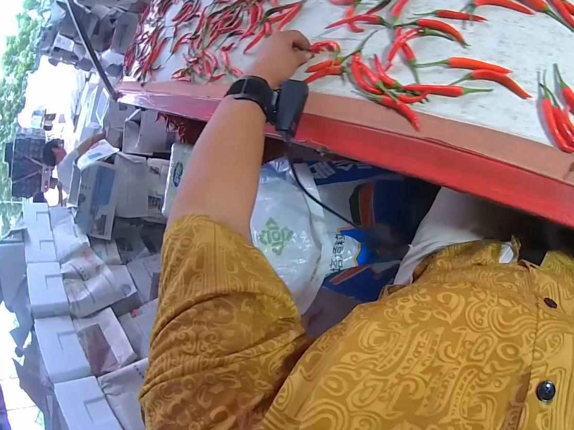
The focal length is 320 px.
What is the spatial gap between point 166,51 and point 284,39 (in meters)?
0.553

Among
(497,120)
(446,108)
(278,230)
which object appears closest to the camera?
(497,120)

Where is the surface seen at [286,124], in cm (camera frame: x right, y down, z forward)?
(-0.4, -10.4, 35.8)

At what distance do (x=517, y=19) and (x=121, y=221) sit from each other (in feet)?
6.918

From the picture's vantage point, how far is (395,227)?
793 mm

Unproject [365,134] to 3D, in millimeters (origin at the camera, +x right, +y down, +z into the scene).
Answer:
(94, -99, 370)

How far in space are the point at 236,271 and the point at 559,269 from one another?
1.152 feet

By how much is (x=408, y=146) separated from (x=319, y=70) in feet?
0.609

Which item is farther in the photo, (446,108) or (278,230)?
(278,230)

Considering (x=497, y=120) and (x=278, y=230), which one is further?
(x=278, y=230)

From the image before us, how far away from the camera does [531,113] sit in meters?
0.258

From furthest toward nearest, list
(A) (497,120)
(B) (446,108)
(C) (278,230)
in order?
(C) (278,230) → (B) (446,108) → (A) (497,120)

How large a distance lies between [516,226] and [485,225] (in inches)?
1.84

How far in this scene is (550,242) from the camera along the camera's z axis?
1.001 feet

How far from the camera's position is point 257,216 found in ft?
1.611

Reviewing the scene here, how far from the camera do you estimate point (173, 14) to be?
816 mm

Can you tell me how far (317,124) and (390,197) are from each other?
430 mm

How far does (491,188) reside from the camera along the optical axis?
0.275 m

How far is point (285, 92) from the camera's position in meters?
0.361

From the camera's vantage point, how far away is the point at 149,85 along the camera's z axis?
0.811 meters

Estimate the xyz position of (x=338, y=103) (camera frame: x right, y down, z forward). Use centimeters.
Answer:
(6.9, -16.3, 43.9)

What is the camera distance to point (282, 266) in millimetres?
491
